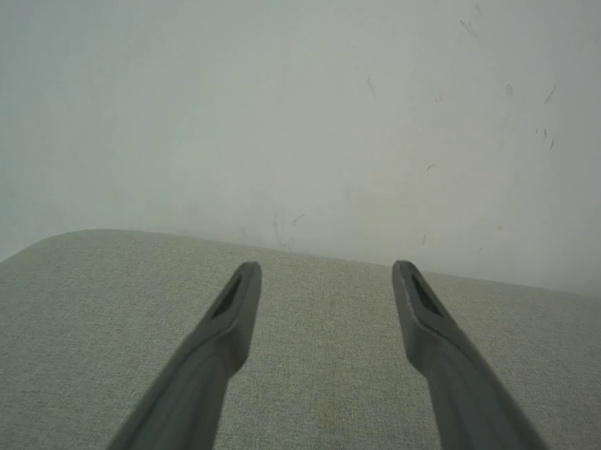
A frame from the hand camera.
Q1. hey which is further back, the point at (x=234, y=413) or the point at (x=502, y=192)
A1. the point at (x=502, y=192)

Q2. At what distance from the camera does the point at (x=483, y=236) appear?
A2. ~0.569 m

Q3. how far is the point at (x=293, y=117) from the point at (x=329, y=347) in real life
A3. ~0.355 m

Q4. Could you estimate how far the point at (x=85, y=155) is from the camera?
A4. ~0.596 m

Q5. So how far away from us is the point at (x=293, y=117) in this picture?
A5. ~0.523 m

